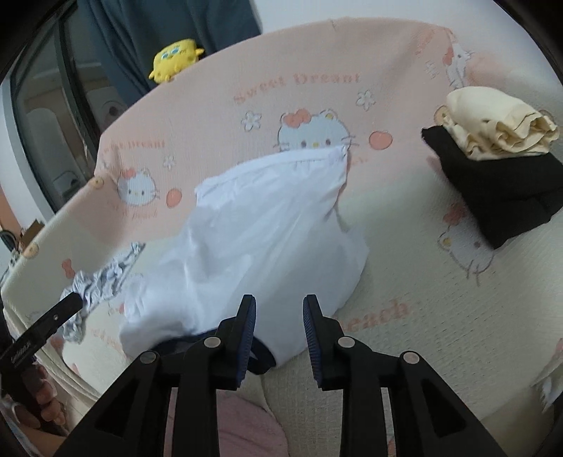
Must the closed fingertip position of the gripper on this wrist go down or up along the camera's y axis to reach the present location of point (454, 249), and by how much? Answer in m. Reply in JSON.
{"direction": "up", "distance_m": 0.031}

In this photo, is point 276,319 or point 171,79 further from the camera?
point 171,79

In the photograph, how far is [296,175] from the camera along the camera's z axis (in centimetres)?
44.8

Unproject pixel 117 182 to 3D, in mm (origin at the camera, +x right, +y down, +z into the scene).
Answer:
(-577, -222, 592)

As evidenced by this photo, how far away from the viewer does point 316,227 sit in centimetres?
26.5

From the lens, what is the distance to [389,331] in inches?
6.79

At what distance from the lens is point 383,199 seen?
1.061ft

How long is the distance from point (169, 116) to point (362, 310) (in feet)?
2.357

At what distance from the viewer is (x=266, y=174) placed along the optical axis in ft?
1.534

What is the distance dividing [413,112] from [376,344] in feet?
1.890

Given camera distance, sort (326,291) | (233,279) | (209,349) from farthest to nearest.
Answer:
1. (233,279)
2. (326,291)
3. (209,349)

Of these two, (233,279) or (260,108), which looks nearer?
(233,279)

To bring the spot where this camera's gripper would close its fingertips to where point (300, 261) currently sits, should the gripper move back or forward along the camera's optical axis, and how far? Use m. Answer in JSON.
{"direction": "forward", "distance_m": 0.093}

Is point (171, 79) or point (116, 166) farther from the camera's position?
point (116, 166)

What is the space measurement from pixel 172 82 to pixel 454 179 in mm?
772

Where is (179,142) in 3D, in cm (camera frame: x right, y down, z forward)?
(-31.0, -31.5, 56.5)

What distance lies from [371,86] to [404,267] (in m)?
0.504

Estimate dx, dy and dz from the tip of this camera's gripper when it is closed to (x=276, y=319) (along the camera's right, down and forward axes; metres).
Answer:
(-0.004, 0.028, 0.050)

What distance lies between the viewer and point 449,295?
168mm

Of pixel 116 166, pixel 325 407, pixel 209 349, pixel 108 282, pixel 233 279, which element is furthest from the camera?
pixel 116 166

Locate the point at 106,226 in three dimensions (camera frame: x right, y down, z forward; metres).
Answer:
(-0.559, -0.059, 0.534)

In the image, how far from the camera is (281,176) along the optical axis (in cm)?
45.6

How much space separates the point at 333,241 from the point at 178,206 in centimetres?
52.8

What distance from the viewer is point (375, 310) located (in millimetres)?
193

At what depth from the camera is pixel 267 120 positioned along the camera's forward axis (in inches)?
18.94

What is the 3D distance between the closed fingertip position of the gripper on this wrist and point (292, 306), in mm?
62

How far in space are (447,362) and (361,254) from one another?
142 millimetres
